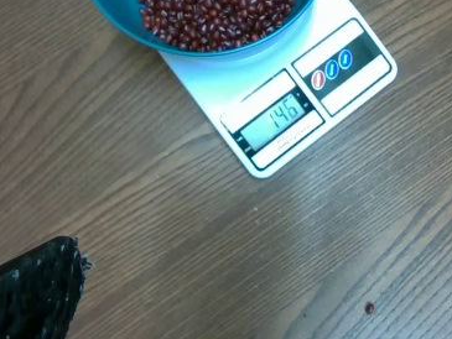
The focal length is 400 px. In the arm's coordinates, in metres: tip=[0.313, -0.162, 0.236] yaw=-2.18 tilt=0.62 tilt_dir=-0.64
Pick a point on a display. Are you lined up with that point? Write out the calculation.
Display: pixel (275, 119)
Where the gripper would land, going straight down: (271, 205)
Gap right in the image ≈ 0.002 m
Gap up in the image ≈ 0.071 m
Image right, in the arm's axes = (cos(yaw), sin(yaw)) = (cos(-2.18), sin(-2.18)) = (-0.572, -0.820)
Image up, in the arm's axes = (-sin(yaw), cos(yaw)) = (0.820, -0.572)
Move = gap right × image right + gap up × image up = 0.002 × (-0.572, -0.820) + 0.071 × (0.820, -0.572) = (0.057, -0.042) m
New position = tip + move = (0.313, -0.162) + (0.057, -0.042) = (0.370, -0.204) m
Distance to move = √(0.057² + (-0.042)²) = 0.071 m
Lined up (within 0.02 m)? 0.071 ≥ 0.02, so no
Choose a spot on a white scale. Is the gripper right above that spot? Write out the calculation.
White scale: pixel (275, 93)
Where the gripper would land, going straight down: (271, 205)
Gap right in the image ≈ 0.001 m
Gap up in the image ≈ 0.091 m
Image right, in the arm's axes = (cos(yaw), sin(yaw)) = (cos(-2.18), sin(-2.18)) = (-0.572, -0.820)
Image up, in the arm's axes = (-sin(yaw), cos(yaw)) = (0.820, -0.572)
Move = gap right × image right + gap up × image up = 0.001 × (-0.572, -0.820) + 0.091 × (0.820, -0.572) = (0.074, -0.053) m
New position = tip + move = (0.313, -0.162) + (0.074, -0.053) = (0.387, -0.215) m
Distance to move = √(0.074² + (-0.053)²) = 0.091 m
Lined up (within 0.02 m)? 0.091 ≥ 0.02, so no
